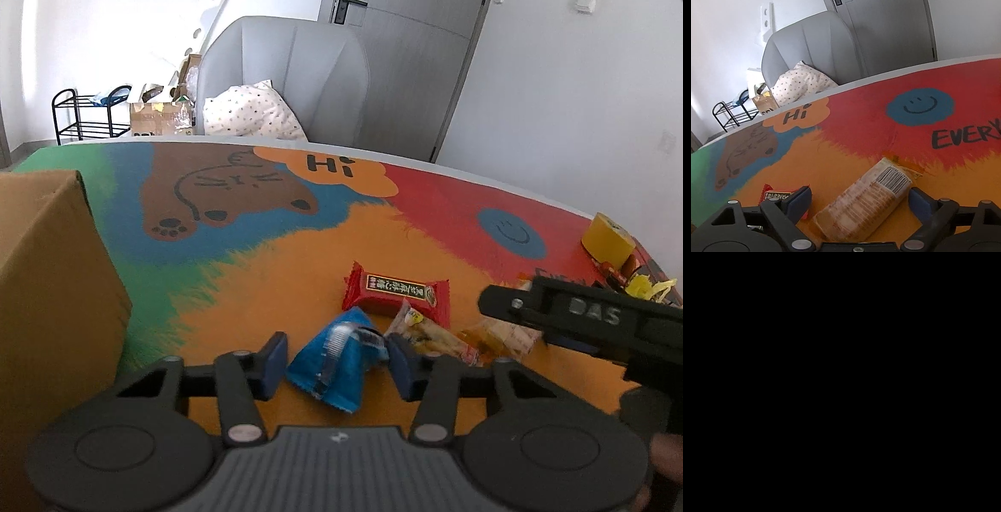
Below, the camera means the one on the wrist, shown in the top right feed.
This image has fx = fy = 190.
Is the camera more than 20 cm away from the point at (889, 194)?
Nope
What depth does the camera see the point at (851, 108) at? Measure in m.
Somewhere near 0.307 m.
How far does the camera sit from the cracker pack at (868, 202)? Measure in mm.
The cracker pack at (868, 202) sits about 138 mm away.
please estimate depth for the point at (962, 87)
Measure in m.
Depth: 0.254 m.
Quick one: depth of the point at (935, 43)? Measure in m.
Somewhere near 1.613 m.
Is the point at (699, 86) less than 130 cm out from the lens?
Nope
